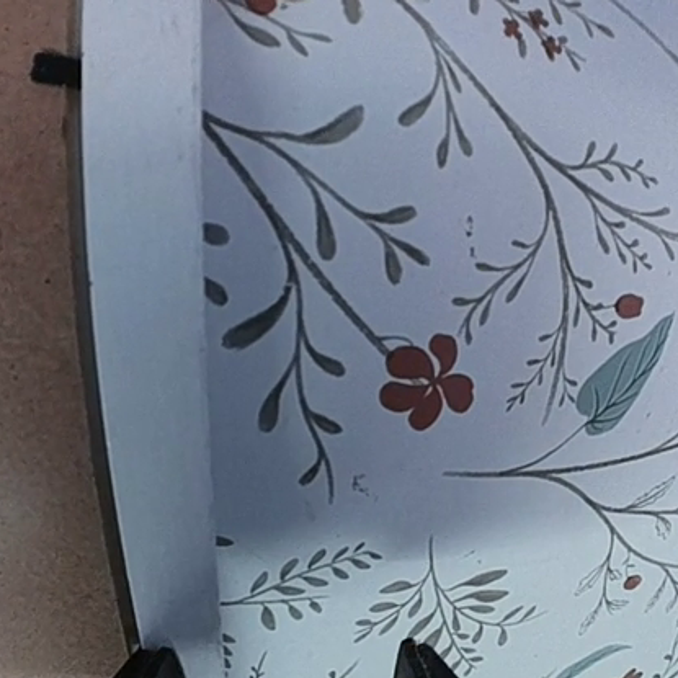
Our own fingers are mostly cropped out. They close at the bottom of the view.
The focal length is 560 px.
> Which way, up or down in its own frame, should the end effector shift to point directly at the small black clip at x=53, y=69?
Up
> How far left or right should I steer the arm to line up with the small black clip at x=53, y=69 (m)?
Left by 0.033 m
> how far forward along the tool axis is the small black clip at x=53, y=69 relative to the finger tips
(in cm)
~1.7 cm
